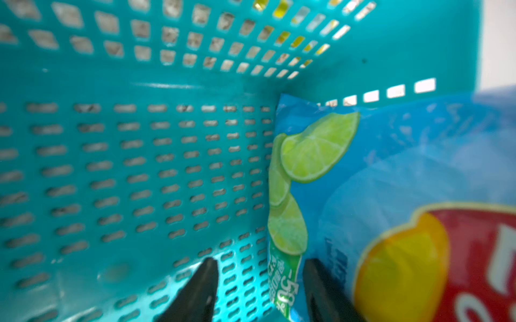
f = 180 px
### Does the teal basket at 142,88 appear on the right-hand side relative to the gripper?
no

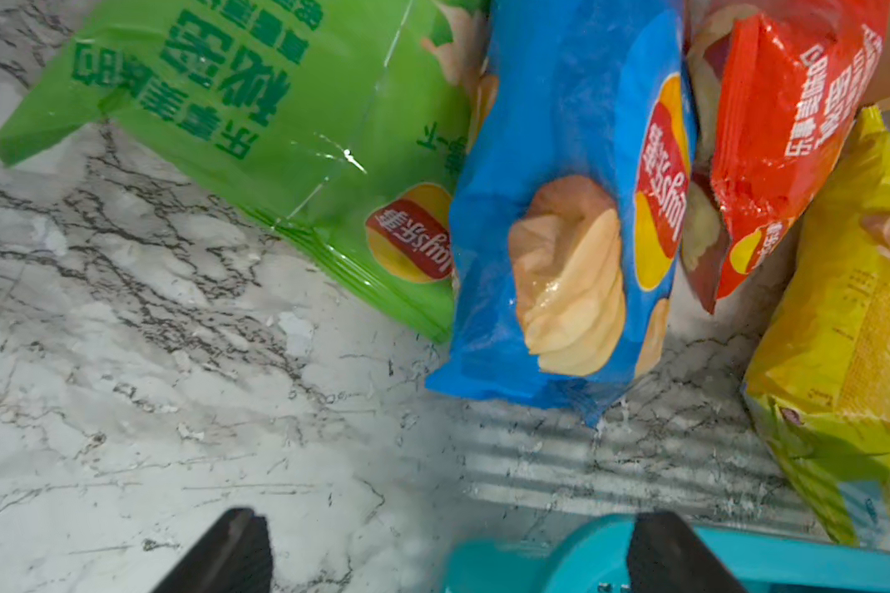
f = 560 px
### Does the green bag at 277,47 appear on the right-hand side relative to the gripper?
no

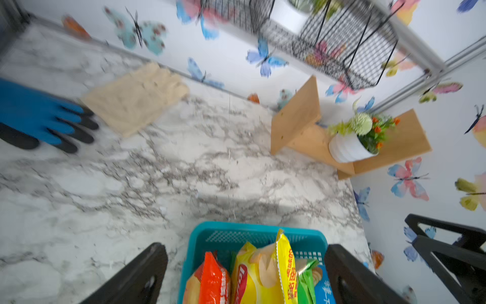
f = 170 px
### Does the teal basket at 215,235 appear on the right-hand side relative to the gripper?
no

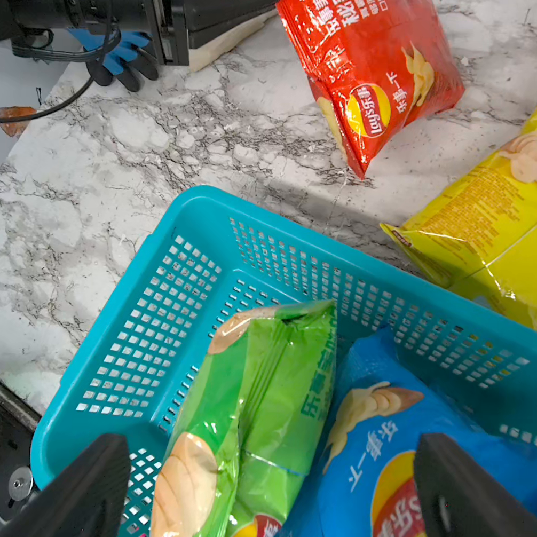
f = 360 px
### Does the red bag at 364,27 appear on the right-hand side relative to the gripper?
yes

